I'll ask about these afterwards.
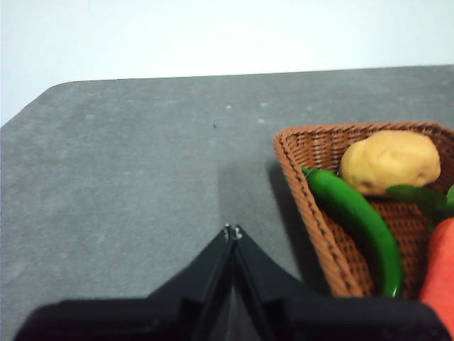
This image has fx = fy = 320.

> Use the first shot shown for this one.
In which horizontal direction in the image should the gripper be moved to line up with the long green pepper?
right
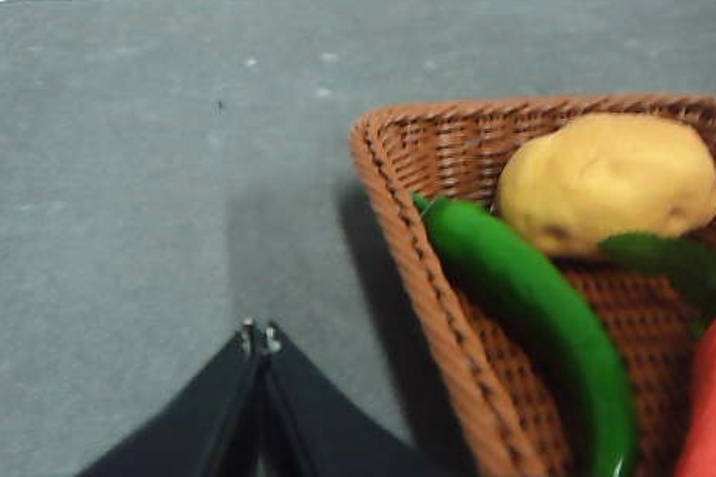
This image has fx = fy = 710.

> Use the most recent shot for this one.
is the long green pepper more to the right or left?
right
